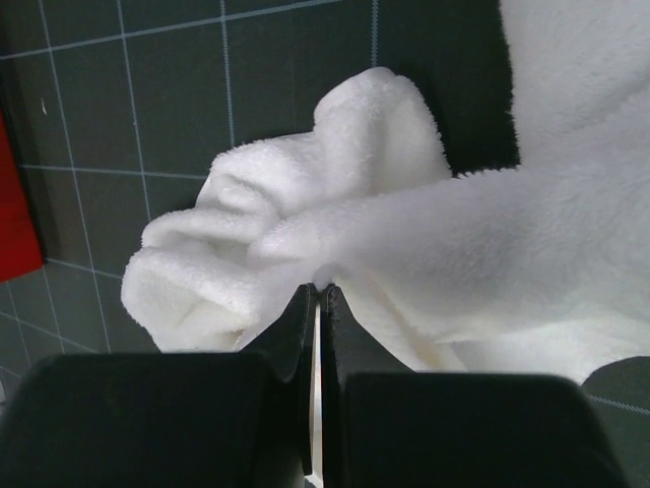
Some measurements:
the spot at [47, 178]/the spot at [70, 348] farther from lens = The spot at [70, 348].
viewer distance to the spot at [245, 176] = 11 in.
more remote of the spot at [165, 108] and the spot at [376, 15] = The spot at [165, 108].
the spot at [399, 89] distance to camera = 7 in.
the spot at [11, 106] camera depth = 16 in.
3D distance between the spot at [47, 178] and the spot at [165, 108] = 8 in.
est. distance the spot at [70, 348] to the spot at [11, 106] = 11 in.
